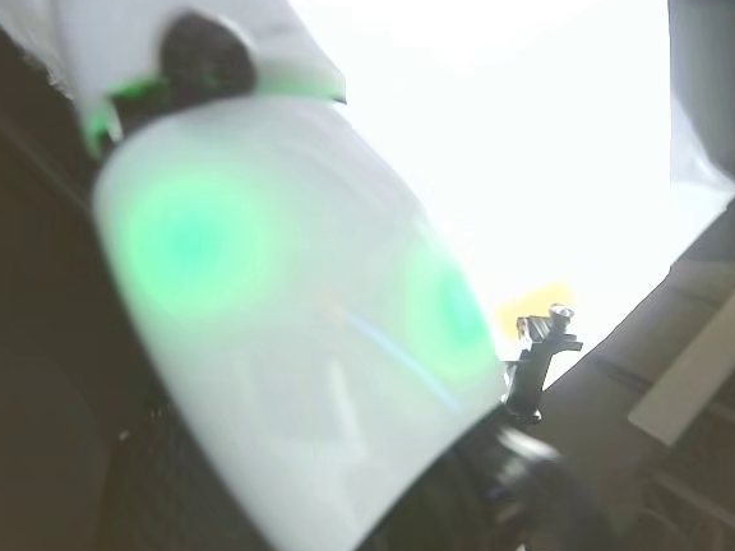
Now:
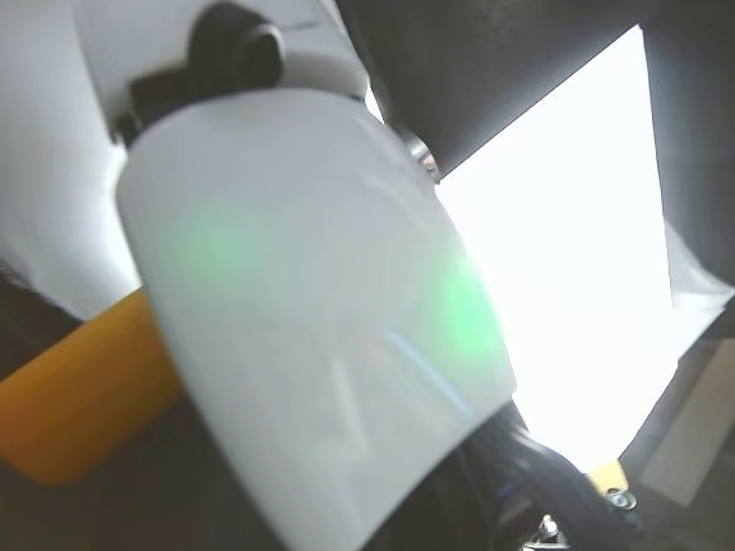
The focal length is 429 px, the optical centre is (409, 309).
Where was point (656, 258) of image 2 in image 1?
[656, 130]
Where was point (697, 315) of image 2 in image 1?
[698, 212]
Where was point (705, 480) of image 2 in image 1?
[693, 423]
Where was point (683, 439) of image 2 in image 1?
[677, 383]
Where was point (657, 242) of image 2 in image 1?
[659, 112]
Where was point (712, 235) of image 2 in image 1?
[725, 119]
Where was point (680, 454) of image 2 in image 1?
[673, 397]
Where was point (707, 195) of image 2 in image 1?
[726, 68]
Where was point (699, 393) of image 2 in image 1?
[701, 340]
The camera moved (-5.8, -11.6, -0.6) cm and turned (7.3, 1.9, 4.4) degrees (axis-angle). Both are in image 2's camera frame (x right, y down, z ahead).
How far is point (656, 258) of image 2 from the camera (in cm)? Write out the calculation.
In image 1: (656, 130)
Lens distortion: too large to triangulate
Depth by eye ≈ 59.1 cm
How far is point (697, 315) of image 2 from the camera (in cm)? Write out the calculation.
In image 1: (698, 212)
Lens distortion: too large to triangulate
Depth by eye ≈ 69.1 cm
